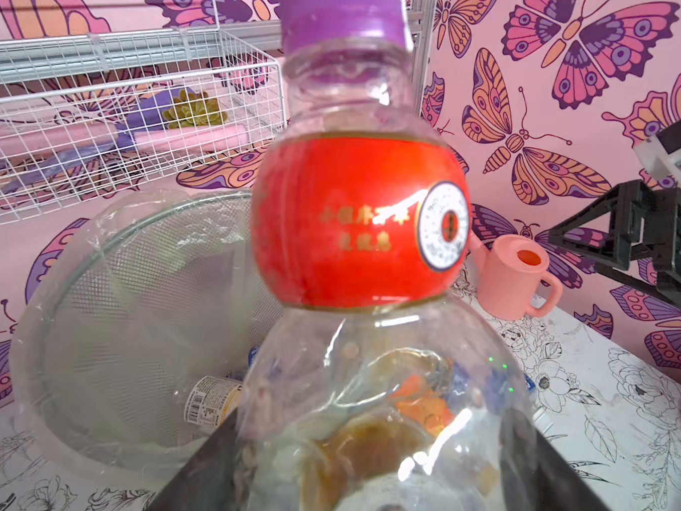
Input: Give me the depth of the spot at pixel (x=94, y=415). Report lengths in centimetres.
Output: Looks like 25.8 cm.
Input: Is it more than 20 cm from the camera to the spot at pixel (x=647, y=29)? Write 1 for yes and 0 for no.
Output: 1
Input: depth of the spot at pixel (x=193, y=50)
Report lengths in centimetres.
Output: The spot at pixel (x=193, y=50) sits about 42.7 cm away.
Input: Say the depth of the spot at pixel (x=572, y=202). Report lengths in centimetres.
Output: Approximately 56.9 cm.
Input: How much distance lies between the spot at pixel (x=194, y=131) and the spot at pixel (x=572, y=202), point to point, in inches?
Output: Roughly 24.0 in in a straight line.
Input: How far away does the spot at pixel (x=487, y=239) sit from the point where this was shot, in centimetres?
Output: Roughly 75.2 cm.
